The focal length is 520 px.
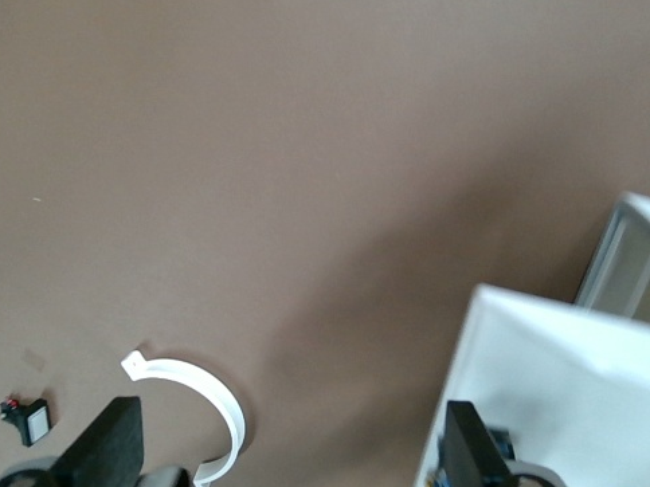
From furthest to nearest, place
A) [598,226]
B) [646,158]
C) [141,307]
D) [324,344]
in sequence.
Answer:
[141,307]
[324,344]
[598,226]
[646,158]

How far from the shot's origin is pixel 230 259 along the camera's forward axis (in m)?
0.523

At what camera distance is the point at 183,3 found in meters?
0.436

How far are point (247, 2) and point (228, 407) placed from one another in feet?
1.366

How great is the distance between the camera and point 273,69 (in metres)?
0.440

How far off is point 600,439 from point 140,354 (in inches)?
19.93

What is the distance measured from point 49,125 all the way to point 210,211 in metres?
0.183

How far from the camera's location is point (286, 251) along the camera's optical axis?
50.6cm

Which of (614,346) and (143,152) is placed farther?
(143,152)

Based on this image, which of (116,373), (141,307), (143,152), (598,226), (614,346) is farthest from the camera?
(116,373)

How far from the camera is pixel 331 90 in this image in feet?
1.431

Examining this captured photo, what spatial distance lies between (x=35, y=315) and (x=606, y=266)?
60.3cm

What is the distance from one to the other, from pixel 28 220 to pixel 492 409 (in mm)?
524

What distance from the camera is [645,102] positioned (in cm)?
38.7

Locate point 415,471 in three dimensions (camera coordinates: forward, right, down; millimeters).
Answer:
(574, 99, 249)

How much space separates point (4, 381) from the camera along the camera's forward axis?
670 mm

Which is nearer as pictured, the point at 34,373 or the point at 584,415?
the point at 584,415

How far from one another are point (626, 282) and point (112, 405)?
1.166 feet

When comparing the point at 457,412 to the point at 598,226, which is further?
the point at 598,226

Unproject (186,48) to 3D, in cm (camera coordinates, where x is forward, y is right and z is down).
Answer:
(45.1, -12.2, -17.1)

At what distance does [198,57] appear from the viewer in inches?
17.75

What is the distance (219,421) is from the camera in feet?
2.003

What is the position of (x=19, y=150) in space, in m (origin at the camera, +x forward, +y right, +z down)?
(0.531, -0.314, -0.096)
